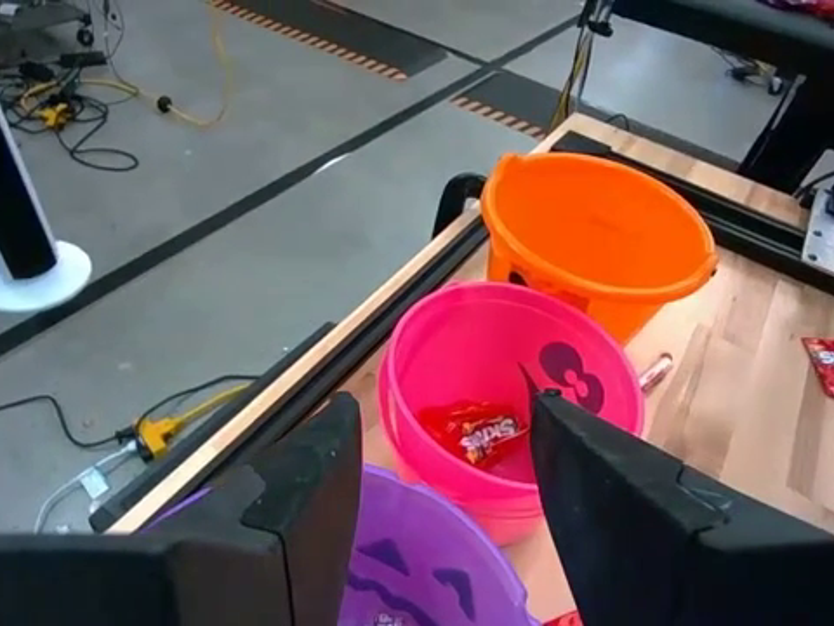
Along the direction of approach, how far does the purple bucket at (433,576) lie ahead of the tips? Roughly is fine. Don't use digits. One hundred eleven millimetres.
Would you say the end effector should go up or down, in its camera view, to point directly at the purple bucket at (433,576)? Down.
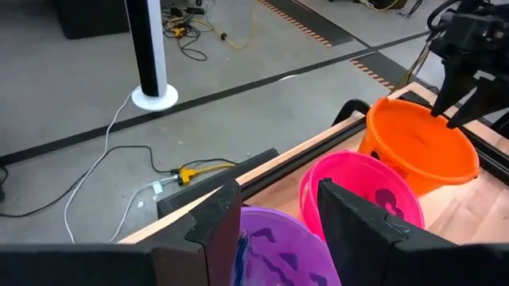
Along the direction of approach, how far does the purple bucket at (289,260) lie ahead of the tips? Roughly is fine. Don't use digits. One hundred thirty-two millimetres.
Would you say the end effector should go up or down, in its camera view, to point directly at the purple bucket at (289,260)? Down.
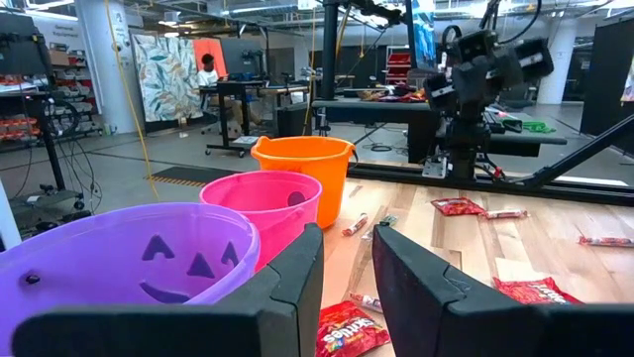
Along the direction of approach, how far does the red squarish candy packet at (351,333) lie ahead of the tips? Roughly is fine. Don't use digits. One hundred thirty-nine millimetres.
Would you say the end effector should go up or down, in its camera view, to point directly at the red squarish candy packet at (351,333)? Down.
